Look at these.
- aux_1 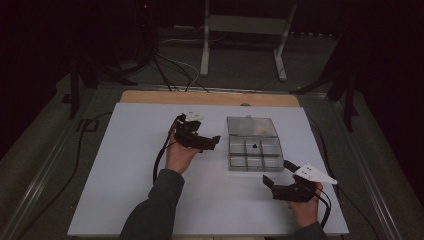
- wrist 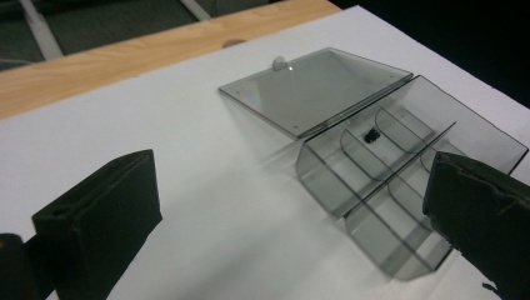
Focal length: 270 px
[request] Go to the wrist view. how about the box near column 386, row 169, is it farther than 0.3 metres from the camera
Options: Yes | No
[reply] No
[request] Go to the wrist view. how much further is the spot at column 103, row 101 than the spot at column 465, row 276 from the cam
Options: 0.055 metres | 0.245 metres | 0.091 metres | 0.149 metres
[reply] 0.055 metres
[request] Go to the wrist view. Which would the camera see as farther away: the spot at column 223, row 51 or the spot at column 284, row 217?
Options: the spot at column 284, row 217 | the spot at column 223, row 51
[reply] the spot at column 223, row 51
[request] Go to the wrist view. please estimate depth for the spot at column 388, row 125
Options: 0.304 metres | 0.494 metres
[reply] 0.304 metres
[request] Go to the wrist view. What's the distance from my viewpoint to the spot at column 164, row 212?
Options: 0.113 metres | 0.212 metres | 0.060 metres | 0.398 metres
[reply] 0.212 metres
